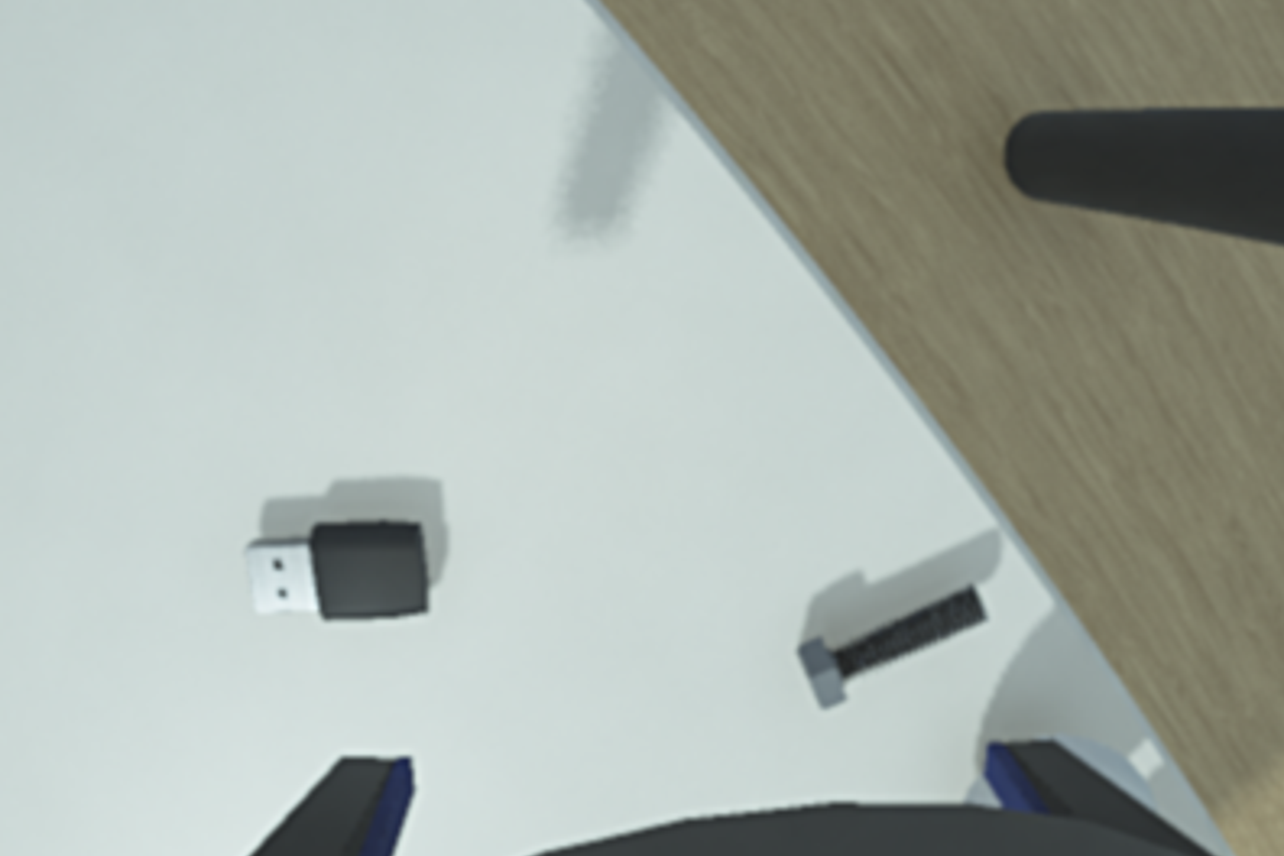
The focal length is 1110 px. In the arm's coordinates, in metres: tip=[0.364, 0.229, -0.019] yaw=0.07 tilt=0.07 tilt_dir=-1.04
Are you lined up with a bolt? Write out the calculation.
Bolt: pixel (886, 643)
Going straight down, the gripper lands at: (670, 593)
Error right in the picture ≈ 0.038 m
Error up in the picture ≈ -0.008 m
Picture right, in the arm's axes = (cos(yaw), sin(yaw)) = (cos(0.07), sin(0.07)) = (0.998, 0.070)
Picture up, in the arm's axes = (-sin(yaw), cos(yaw)) = (-0.070, 0.998)
Move = error right × picture right + error up × picture up = 0.038 × (0.998, 0.070) + (-0.008) × (-0.070, 0.998) = (0.038, -0.005) m
Goal = tip + move = (0.364, 0.229) + (0.038, -0.005) = (0.402, 0.224) m
Distance to move = √(0.038² + (-0.005)²) = 0.038 m
Lined up (within 0.02 m)? 0.038 ≥ 0.02, so no
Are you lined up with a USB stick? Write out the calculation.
USB stick: pixel (345, 572)
Going straight down, the gripper lands at: (670, 593)
Error right in the picture ≈ -0.055 m
Error up in the picture ≈ 0.008 m
Picture right, in the arm's axes = (cos(yaw), sin(yaw)) = (cos(0.07), sin(0.07)) = (0.998, 0.070)
Picture up, in the arm's axes = (-sin(yaw), cos(yaw)) = (-0.070, 0.998)
Move = error right × picture right + error up × picture up = -0.055 × (0.998, 0.070) + 0.008 × (-0.070, 0.998) = (-0.055, 0.004) m
Goal = tip + move = (0.364, 0.229) + (-0.055, 0.004) = (0.309, 0.233) m
Distance to move = √((-0.055)² + 0.004²) = 0.055 m
Lined up (within 0.02 m)? 0.055 ≥ 0.02, so no
